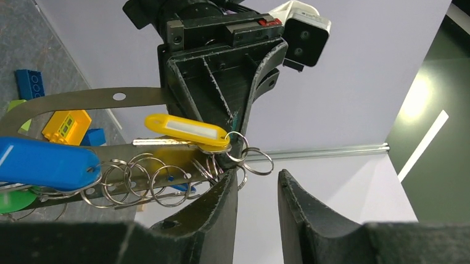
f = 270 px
Between the blue-headed key at column 60, row 167 and the yellow key at column 204, row 133, the end-of-arm tool is nearest to the yellow key.
